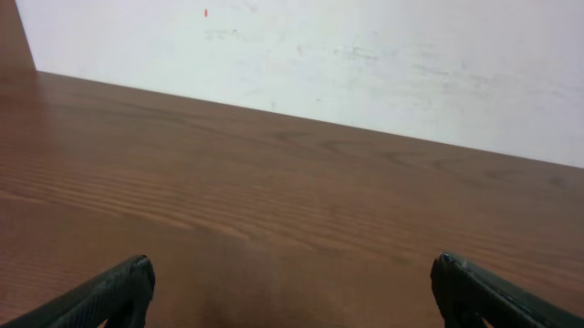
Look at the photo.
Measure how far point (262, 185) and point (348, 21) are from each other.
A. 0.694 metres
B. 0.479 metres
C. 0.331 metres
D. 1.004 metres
C. 0.331 metres
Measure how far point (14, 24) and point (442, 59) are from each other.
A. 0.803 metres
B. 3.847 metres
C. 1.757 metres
A. 0.803 metres
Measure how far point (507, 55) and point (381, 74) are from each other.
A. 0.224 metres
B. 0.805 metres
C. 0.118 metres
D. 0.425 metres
A. 0.224 metres
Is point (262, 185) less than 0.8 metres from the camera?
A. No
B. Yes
B. Yes
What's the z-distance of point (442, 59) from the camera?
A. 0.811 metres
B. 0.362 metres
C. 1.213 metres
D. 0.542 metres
D. 0.542 metres
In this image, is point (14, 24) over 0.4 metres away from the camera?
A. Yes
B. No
A. Yes
